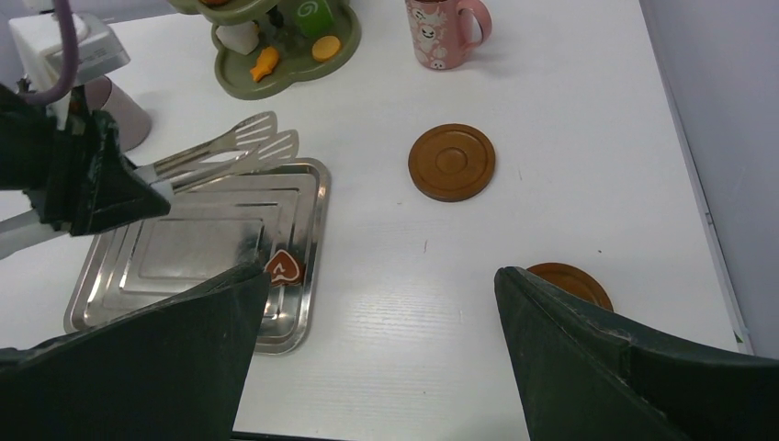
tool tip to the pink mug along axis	42.1 centimetres
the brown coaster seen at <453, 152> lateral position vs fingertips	right: 8.7 centimetres
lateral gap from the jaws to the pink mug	right: 6.7 centimetres
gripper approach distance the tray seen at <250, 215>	26.6 centimetres
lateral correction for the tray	left
